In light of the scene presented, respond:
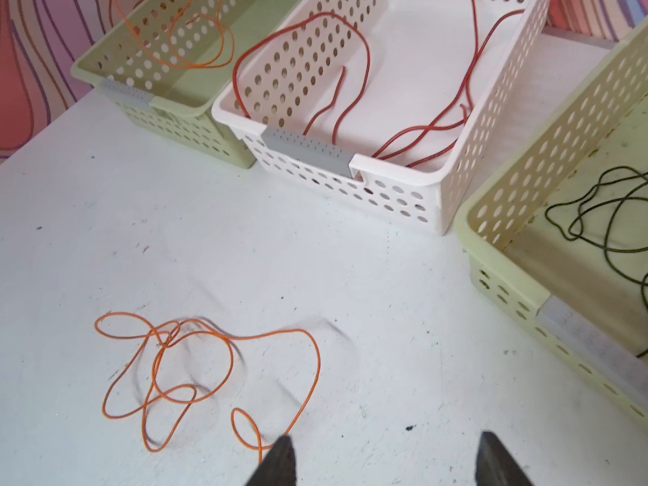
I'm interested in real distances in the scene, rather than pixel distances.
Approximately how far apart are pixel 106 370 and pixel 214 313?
0.10 metres

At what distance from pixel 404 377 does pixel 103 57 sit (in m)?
0.45

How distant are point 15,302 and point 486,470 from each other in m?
0.47

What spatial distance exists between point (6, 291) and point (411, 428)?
0.42m

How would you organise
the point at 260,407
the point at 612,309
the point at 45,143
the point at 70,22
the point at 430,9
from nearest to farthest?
the point at 612,309 < the point at 260,407 < the point at 430,9 < the point at 45,143 < the point at 70,22

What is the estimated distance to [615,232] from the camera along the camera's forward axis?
0.24m

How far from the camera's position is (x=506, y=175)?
0.21 meters

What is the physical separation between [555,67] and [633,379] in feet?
1.00

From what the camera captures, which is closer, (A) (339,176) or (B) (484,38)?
(A) (339,176)

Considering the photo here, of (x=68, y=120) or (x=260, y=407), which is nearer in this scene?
(x=260, y=407)

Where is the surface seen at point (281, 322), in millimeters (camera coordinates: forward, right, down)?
(306, -31, 59)

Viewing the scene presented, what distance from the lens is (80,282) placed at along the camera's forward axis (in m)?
0.40

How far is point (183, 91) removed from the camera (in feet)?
1.66

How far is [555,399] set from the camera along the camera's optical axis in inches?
8.46

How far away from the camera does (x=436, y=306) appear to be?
0.879 ft

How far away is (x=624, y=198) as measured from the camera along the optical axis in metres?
0.24

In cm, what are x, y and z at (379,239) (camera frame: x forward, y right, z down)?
(31.2, 4.8, -0.3)

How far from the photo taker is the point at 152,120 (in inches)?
16.94

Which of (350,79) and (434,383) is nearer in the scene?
(434,383)

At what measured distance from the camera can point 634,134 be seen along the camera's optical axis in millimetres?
273

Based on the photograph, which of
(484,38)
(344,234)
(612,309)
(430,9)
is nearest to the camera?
(612,309)

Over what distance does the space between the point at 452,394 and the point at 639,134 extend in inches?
9.83

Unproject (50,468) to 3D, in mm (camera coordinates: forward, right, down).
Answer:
(315, -197, 157)
